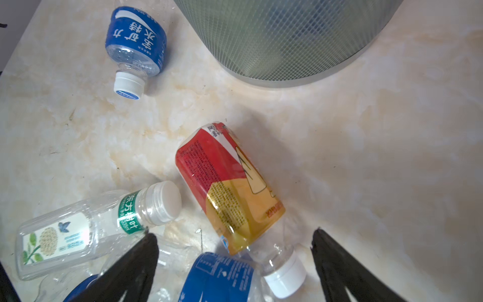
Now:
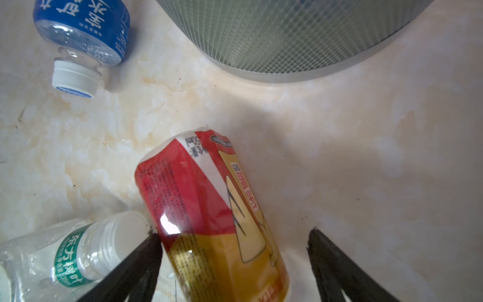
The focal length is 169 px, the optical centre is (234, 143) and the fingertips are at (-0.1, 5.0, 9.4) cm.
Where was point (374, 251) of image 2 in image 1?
[346, 201]
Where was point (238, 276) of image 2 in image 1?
[252, 201]
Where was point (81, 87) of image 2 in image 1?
[134, 91]
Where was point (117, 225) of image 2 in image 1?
[162, 189]
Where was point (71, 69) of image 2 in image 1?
[128, 77]
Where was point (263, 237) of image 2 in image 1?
[264, 181]
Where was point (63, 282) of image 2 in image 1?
[124, 227]
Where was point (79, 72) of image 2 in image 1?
[133, 80]
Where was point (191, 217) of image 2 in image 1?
[218, 171]
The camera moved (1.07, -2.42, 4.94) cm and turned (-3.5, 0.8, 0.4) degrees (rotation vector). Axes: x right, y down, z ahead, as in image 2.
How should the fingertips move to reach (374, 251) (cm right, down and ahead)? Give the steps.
Match in image 1: (346, 201)
Lens distortion: small
Without the rotation = (346, 201) rotated by (3.5, -0.8, -0.4) degrees = (341, 188)
Shift in y = 188 − 251 = -63 px
Pixels from centre = 188 − 143 = 45 px
Depth = (focal length × move down − pixels from centre × move ahead) / shift = (169 × (-2.42) − 45 × 4.94) / (-63) = (-408.98 − 222.3) / (-63) = -631.28 / (-63) = 10.0 cm
Right of the camera ≈ 8.3 cm
Down from the camera ≈ 6.0 cm
Offset = (right, down, depth) − fingertips = (8.3, 6.0, 10.0) − (-0.1, 5.0, 9.4) = (8.4, 1.0, 0.6) cm
Would the fingertips close on that exact spot? no
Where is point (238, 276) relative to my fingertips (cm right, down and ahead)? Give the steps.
Match in image 1: (252, 201)
Lens distortion: small
Without the rotation = (252, 201) rotated by (3.5, -0.8, -0.4) degrees = (250, 189)
Shift in y = 189 − 276 = -87 px
Pixels from centre = 189 − 143 = 46 px
Depth = (focal length × move down − pixels from centre × move ahead) / shift = (169 × (-2.42) − 46 × 4.94) / (-87) = (-408.98 − 227.24) / (-87) = -636.22 / (-87) = 7.3 cm
Right of the camera ≈ 0.2 cm
Down from the camera ≈ 5.4 cm
Offset = (right, down, depth) − fingertips = (0.2, 5.4, 7.3) − (-0.1, 5.0, 9.4) = (0.3, 0.4, -2.1) cm
Would the fingertips close on that exact spot? yes
